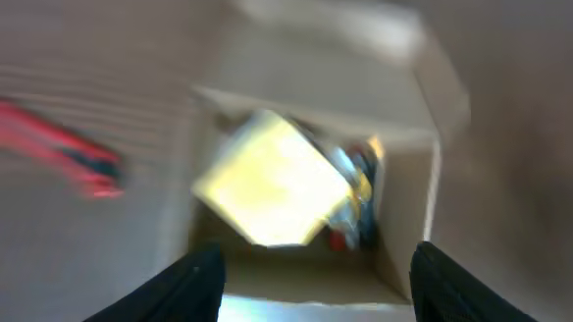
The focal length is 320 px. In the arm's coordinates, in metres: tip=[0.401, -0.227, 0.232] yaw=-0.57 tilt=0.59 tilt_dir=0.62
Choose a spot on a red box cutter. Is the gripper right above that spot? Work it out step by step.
Red box cutter: at (31, 135)
Spot straight below the gripper: (268, 208)
Gap right in the picture ≈ -0.204 m
Gap up in the picture ≈ 0.057 m
Picture right, in the arm's axes = (cos(yaw), sin(yaw)) = (cos(-0.57), sin(-0.57)) = (0.842, -0.540)
Picture up, in the arm's axes = (-sin(yaw), cos(yaw)) = (0.540, 0.842)
Move = gap right × picture right + gap up × picture up = -0.204 × (0.842, -0.540) + 0.057 × (0.540, 0.842) = (-0.141, 0.158) m
New position = tip + move = (0.401, -0.227) + (-0.141, 0.158) = (0.260, -0.069) m
Length of the move = √((-0.141)² + 0.158²) = 0.212 m
Lined up (within 0.02 m)? 0.212 ≥ 0.02, so no
